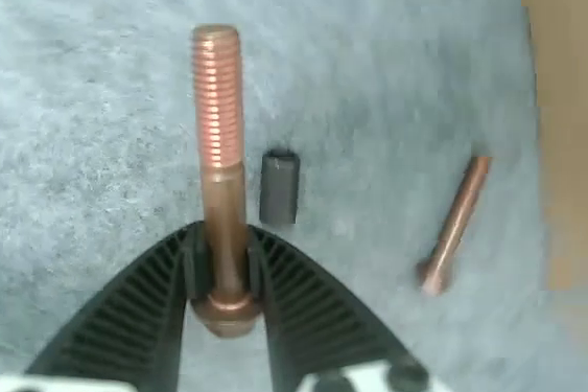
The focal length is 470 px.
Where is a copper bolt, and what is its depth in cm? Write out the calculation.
Position in the image: (433, 271)
Edges: (426, 292), (474, 157)
Span in pixels = √((474 - 426)² + (292 - 157)²) = 143 px
Real span ≈ 7.6 cm
Depth = focal length × real span / span in pixels = 470 × 7.6 / 143 = 25.0 cm
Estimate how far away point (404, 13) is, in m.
0.210
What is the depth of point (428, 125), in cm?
23.2
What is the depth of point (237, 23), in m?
0.202
